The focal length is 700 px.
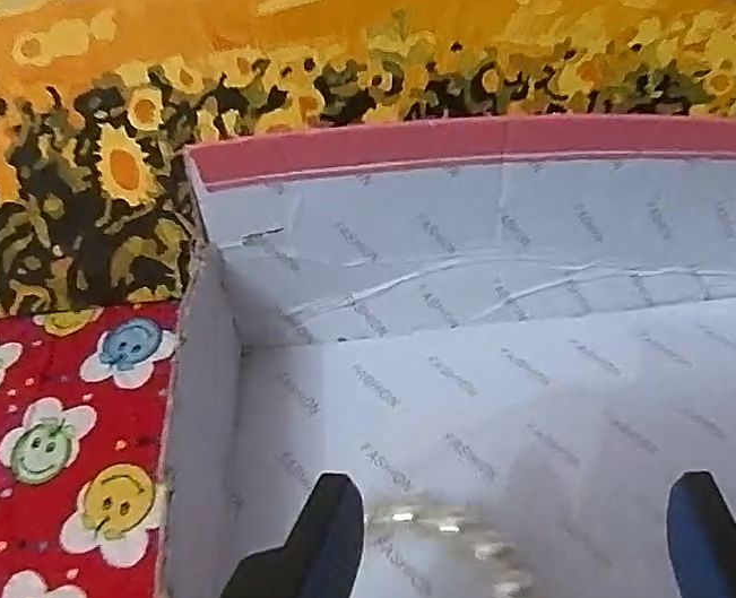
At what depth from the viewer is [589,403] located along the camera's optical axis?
225 mm

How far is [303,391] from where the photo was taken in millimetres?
239

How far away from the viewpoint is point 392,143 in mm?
198

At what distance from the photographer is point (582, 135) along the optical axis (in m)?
0.198

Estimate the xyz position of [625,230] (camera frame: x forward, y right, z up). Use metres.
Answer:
(0.232, 0.090, 0.025)

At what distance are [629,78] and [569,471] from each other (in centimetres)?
14.5

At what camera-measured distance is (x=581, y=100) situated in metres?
0.241

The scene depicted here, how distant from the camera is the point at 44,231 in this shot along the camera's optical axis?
26.2 centimetres

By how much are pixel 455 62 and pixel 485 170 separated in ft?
0.165

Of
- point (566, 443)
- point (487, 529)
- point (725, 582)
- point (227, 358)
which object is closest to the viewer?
point (725, 582)

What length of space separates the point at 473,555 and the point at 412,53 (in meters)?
0.165

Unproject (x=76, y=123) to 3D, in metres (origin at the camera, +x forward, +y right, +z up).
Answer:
(0.238, -0.111, 0.064)

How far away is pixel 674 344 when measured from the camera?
241mm

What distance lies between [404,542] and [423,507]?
13 millimetres

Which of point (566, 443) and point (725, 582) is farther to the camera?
point (566, 443)

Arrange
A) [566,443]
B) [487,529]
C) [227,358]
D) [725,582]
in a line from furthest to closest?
[227,358] → [566,443] → [487,529] → [725,582]

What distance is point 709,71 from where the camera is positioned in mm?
233

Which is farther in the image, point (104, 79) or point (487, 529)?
point (104, 79)

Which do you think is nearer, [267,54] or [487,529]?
[487,529]

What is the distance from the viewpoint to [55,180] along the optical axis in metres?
0.250

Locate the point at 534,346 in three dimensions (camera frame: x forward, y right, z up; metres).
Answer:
(0.246, 0.060, -0.017)

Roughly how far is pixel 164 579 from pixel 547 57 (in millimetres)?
205

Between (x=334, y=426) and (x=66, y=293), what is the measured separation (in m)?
0.138
